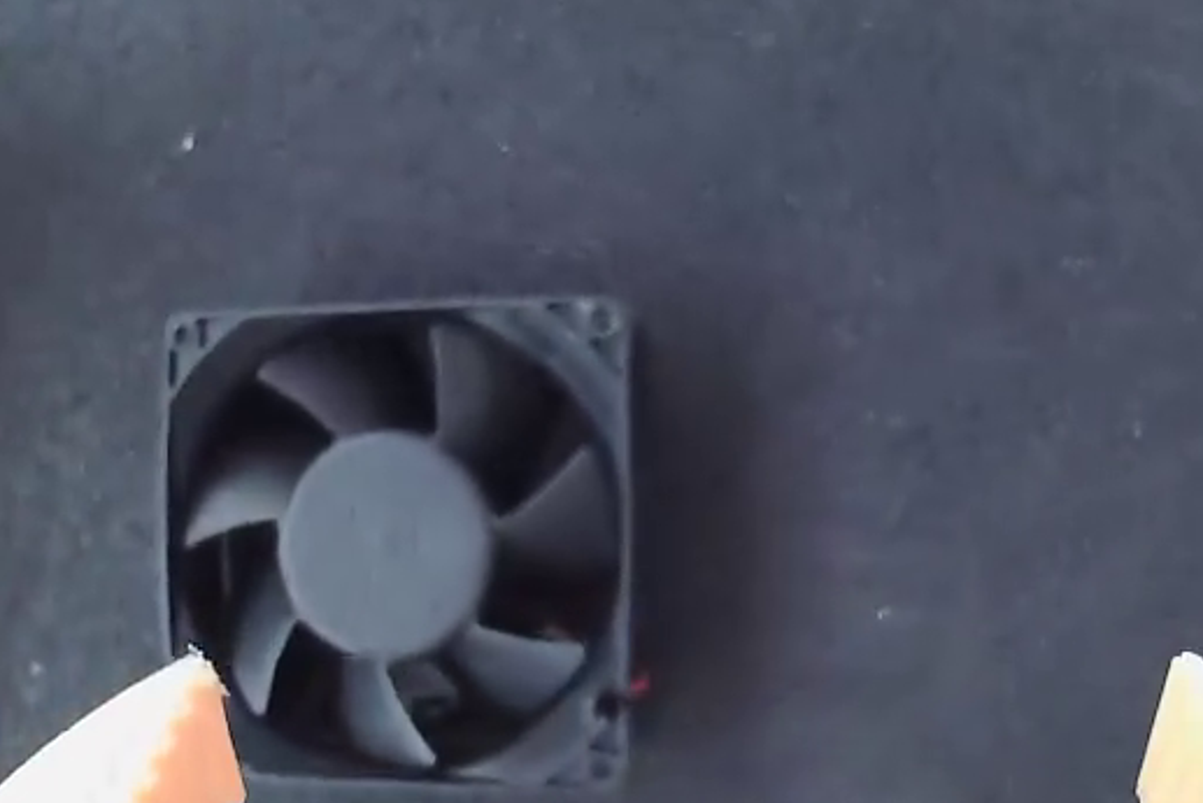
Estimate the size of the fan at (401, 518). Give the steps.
Actual span ~ 8.8 cm
Edge pixels: (330, 745), (464, 319)
Span in pixels = sqrt((464 - 330)**2 + (745 - 319)**2) = 447 px
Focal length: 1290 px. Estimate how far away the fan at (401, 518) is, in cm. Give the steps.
Depth = focal length * actual span / span in pixels = 1290 * 8.8 / 447 = 25.4 cm
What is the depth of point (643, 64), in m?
0.27
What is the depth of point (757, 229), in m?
0.27
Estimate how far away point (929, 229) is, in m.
0.27
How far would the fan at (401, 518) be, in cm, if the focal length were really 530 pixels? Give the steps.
Depth = focal length * actual span / span in pixels = 530 * 8.8 / 447 = 10.4 cm
